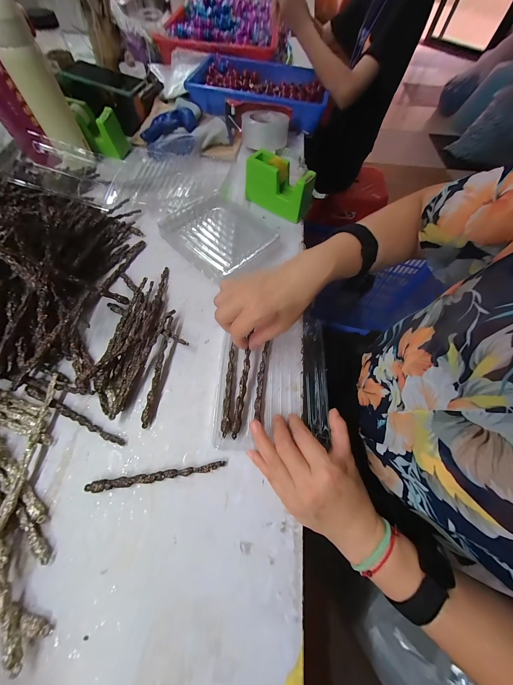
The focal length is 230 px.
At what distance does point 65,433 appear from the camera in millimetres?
288

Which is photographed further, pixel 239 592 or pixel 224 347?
pixel 224 347

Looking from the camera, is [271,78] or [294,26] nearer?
[294,26]

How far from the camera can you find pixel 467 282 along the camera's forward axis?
213mm

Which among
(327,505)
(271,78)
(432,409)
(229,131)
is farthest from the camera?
(271,78)

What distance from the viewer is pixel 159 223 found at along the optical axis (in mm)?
426

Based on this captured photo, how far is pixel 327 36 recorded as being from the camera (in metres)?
0.75

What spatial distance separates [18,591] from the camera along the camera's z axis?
22.3cm

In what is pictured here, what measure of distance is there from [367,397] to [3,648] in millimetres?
435

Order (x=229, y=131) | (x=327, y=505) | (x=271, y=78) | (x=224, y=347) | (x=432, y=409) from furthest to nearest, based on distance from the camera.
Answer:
(x=271, y=78)
(x=229, y=131)
(x=224, y=347)
(x=327, y=505)
(x=432, y=409)

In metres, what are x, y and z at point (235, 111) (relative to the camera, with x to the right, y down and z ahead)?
(-0.051, -0.559, 0.569)

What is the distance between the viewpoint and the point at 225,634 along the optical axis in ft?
0.72

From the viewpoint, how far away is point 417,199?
1.062 feet

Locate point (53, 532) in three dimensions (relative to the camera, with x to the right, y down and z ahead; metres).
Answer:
(-0.212, 0.199, 0.246)

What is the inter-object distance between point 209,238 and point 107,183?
268 millimetres

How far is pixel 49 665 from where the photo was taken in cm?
20.7

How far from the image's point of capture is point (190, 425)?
11.78 inches

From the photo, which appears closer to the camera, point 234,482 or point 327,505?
point 327,505

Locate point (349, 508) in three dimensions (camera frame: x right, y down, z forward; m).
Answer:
(0.092, 0.166, 0.234)

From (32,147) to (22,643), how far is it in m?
0.74

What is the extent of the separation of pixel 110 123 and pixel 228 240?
14.38 inches

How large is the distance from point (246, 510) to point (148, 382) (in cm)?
19.6

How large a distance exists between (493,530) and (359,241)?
0.29 m
